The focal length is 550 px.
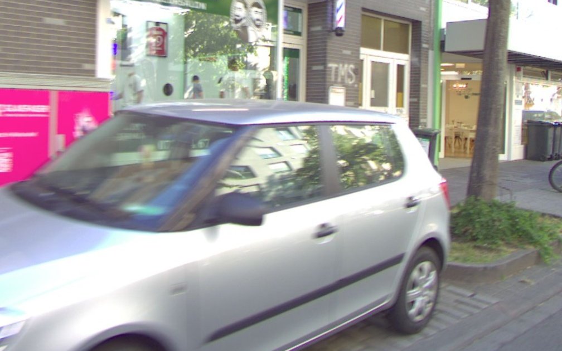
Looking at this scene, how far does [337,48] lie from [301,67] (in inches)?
27.8

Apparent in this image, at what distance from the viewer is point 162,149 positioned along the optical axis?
2809 mm

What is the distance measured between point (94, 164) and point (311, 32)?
7.54 metres

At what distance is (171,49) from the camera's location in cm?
1307

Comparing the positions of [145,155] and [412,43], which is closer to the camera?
[145,155]

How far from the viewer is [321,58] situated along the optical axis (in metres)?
9.68

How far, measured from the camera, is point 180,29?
13.2 metres

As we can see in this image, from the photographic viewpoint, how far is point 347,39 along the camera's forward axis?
32.7ft

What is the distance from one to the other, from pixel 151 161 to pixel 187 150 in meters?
0.29

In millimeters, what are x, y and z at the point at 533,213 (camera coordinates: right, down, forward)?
(3312, 455, 7985)

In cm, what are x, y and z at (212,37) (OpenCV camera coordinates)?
(-162, -312, 1271)

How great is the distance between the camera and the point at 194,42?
1314 cm

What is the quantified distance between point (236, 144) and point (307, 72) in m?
7.44

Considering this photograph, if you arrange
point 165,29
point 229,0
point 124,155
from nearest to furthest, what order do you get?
1. point 124,155
2. point 229,0
3. point 165,29

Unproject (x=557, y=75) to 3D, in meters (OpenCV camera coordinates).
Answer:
(8.47, -3.03, 18.19)

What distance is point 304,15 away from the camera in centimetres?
976

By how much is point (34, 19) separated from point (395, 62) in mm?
7928

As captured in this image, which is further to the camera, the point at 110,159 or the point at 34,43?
the point at 34,43

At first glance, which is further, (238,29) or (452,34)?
(452,34)

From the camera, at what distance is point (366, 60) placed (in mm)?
10958

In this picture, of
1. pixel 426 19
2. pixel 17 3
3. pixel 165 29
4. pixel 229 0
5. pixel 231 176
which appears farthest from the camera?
pixel 165 29

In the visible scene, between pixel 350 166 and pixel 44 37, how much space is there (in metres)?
3.89

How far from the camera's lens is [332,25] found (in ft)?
31.4
